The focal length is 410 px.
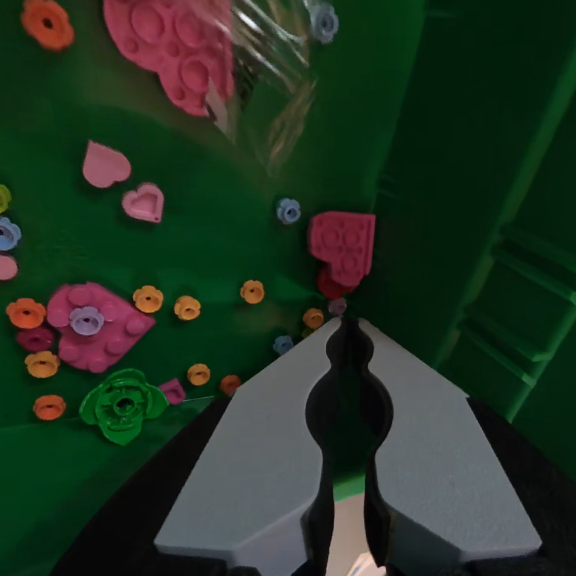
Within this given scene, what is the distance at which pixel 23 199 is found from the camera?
107mm

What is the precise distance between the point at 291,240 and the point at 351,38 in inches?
2.20

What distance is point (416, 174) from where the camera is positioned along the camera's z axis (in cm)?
12.9

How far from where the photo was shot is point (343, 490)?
13.1cm

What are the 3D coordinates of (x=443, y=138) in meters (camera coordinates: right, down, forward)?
(0.046, -0.042, 0.120)

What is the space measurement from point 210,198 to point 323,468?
80mm

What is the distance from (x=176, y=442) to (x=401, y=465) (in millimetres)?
46

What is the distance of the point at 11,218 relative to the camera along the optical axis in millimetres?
108

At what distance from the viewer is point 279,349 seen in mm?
154

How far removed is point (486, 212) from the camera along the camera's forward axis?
10.9 cm

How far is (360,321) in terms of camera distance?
0.126 meters

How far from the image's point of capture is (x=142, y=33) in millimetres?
99

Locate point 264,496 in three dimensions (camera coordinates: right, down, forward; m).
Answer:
(-0.004, 0.037, 0.069)

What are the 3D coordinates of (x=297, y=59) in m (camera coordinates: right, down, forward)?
(0.004, -0.056, 0.115)

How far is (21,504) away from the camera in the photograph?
0.362ft
